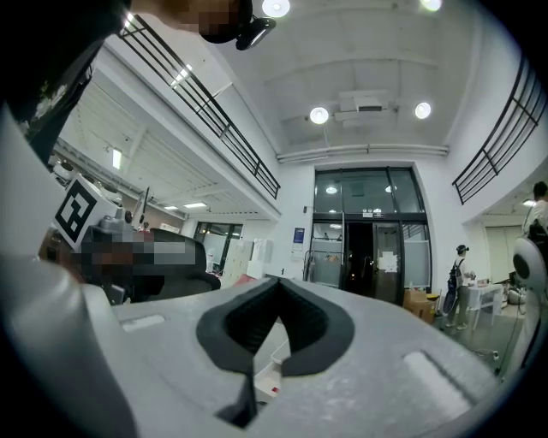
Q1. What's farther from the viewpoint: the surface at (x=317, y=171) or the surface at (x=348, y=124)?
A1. The surface at (x=317, y=171).

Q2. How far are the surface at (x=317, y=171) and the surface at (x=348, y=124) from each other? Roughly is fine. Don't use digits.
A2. Seven feet.

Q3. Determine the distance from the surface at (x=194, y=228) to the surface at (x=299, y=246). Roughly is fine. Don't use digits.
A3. Seventeen feet.

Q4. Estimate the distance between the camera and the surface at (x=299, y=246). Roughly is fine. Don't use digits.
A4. Twelve feet.

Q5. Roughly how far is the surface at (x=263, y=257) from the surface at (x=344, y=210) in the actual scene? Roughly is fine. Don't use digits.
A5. Ten feet.

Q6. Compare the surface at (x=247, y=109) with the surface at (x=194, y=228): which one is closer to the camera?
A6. The surface at (x=247, y=109).

